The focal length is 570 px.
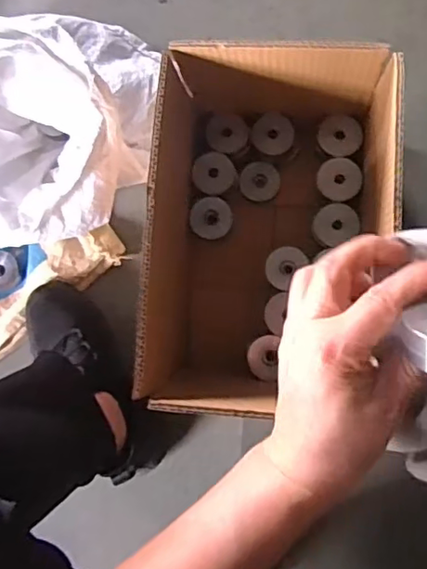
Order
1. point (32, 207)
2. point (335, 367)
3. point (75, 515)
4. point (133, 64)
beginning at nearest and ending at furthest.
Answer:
point (335, 367) → point (32, 207) → point (75, 515) → point (133, 64)

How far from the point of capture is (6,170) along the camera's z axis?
724 mm

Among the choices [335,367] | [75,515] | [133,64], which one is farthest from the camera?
[133,64]

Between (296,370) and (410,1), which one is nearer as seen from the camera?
(296,370)

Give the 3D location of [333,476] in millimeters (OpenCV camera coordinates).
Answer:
(57, 91, 285)

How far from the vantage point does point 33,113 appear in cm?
54.9

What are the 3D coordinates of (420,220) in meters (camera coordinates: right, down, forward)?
(0.248, -0.077, 0.683)

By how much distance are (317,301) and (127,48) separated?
52.5 cm

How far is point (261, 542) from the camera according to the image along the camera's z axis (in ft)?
0.962

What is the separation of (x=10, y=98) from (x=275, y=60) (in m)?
0.260

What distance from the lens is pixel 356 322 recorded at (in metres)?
0.282

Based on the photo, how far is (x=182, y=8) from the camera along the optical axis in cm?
72.1

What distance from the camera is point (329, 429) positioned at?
0.282m

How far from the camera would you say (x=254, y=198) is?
67.1 centimetres

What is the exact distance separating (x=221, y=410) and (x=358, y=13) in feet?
1.762

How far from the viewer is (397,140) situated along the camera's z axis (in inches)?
17.72

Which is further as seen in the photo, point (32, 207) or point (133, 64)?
point (133, 64)

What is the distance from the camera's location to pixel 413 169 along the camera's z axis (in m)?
0.671

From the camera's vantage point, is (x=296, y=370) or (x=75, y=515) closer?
(x=296, y=370)

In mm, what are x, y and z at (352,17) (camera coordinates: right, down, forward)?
(178, -343, 703)

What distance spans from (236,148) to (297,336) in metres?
0.386

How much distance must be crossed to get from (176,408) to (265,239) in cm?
28.6
